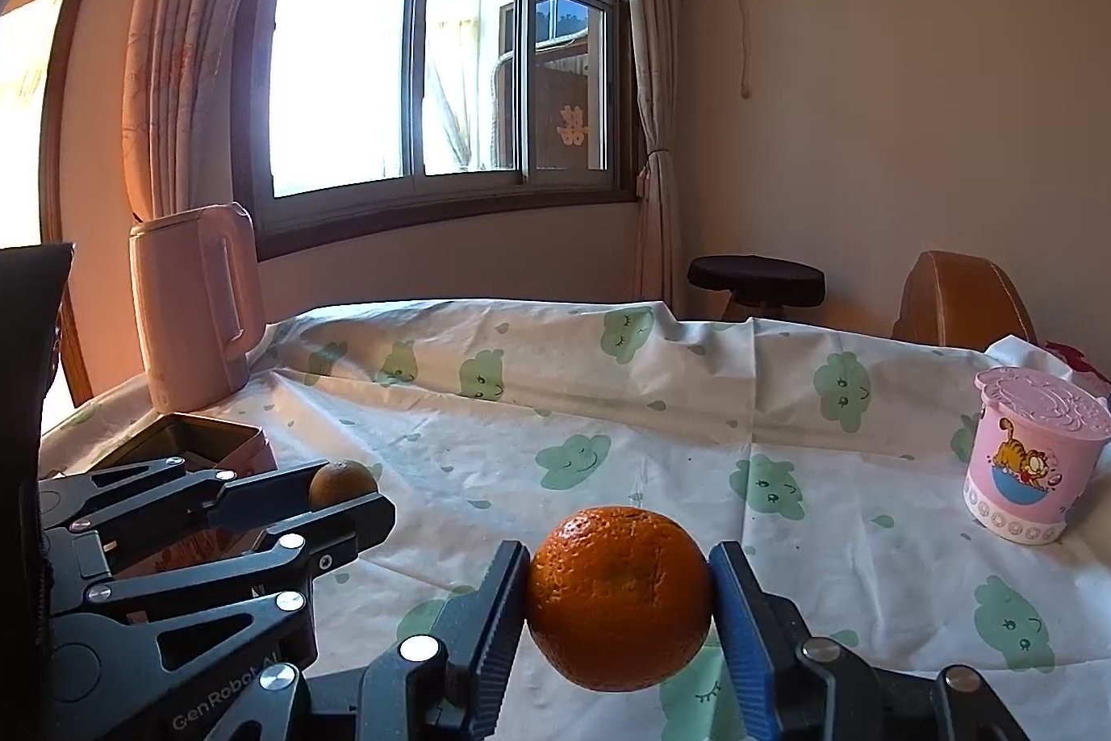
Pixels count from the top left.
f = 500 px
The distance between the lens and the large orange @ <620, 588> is 100 mm.
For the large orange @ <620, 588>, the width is 41 mm.
